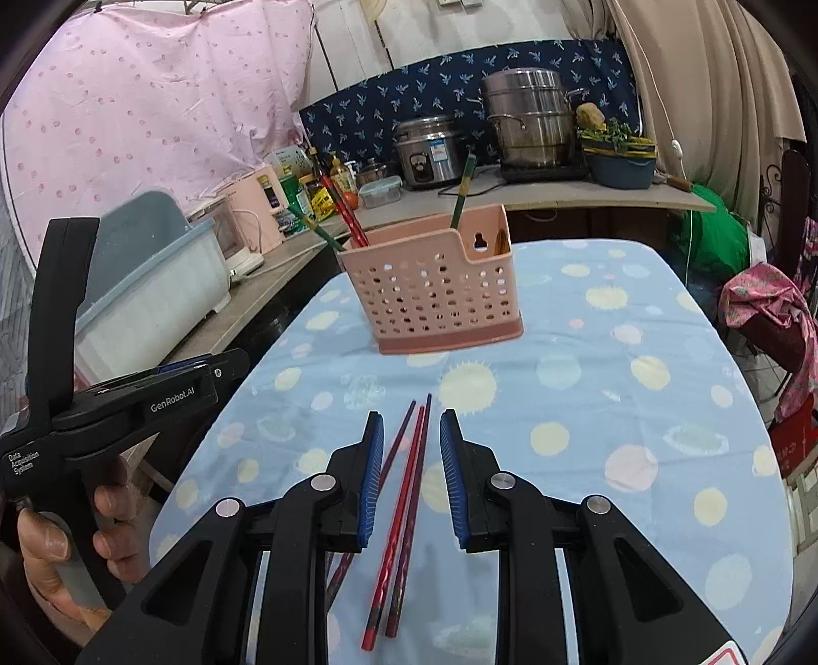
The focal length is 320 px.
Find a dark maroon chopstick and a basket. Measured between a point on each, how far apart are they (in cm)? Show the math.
Dark maroon chopstick: at (402, 585), depth ≈ 18.1 cm
Basket: at (433, 287), depth ≈ 33.3 cm
Difference in the image plane ≈ 23.8 cm
Depth difference = 33.3 − 18.1 = 15.2 cm
Distance = √(difference in the image plane² + depth difference²) = √(23.8² + 15.2²) = 28.2 cm
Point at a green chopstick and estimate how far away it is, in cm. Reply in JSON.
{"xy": [470, 162], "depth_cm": 24.2}
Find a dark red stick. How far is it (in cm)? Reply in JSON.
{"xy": [379, 599], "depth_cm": 17.5}
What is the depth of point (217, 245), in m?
0.53
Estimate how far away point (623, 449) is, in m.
0.21
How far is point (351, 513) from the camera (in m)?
0.07
